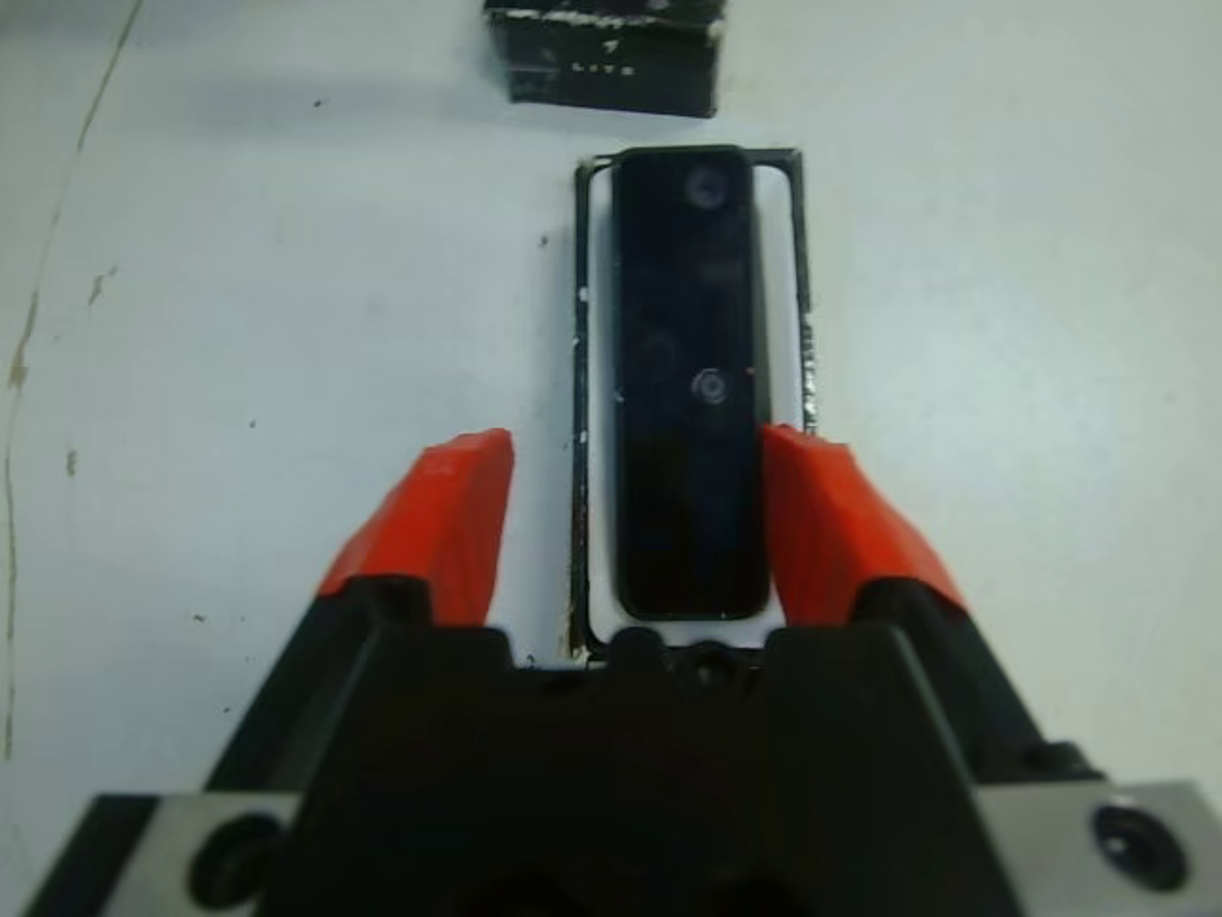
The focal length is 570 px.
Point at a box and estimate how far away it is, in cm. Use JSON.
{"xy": [634, 56], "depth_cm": 13.2}
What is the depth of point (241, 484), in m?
0.14
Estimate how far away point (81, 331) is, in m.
0.15
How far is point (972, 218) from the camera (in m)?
0.14
